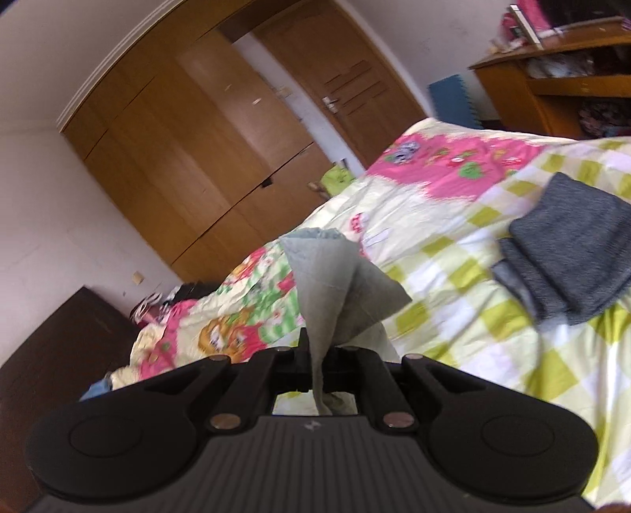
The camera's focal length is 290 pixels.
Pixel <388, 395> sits 0.07 m from the camera.
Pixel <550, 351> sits 0.24 m from the camera.
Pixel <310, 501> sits 0.04 m from the camera.
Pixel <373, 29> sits 2.20 m from the camera.
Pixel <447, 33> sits 1.45 m from the camera.
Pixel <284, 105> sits 2.03 m from the camera.
